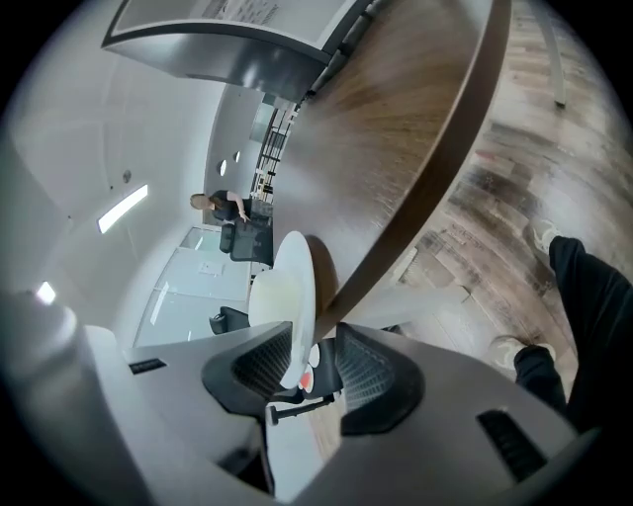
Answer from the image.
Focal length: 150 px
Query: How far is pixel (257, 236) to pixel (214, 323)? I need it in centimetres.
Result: Just about 101 cm.
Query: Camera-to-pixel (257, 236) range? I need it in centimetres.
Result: That's 164 cm.
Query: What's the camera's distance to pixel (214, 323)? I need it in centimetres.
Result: Somewhere near 117 cm.
